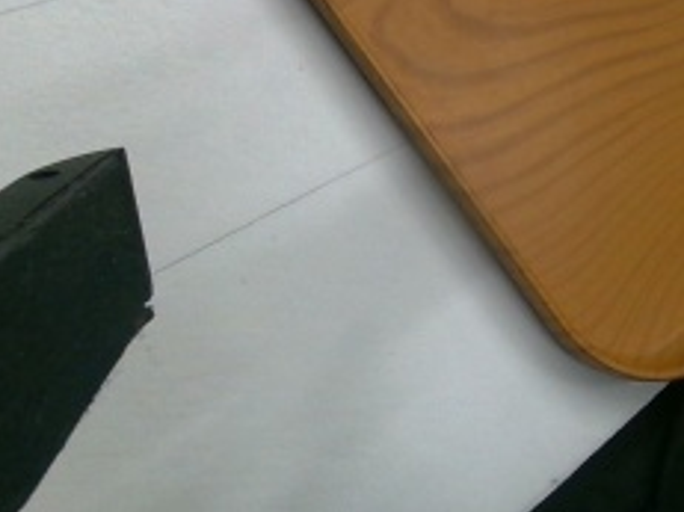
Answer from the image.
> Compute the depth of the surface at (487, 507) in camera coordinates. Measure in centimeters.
16.5 cm
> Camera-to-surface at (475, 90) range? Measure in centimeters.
20.9 cm
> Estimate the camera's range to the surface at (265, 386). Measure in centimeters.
16.8 cm
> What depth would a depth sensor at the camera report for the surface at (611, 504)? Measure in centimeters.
17.9 cm
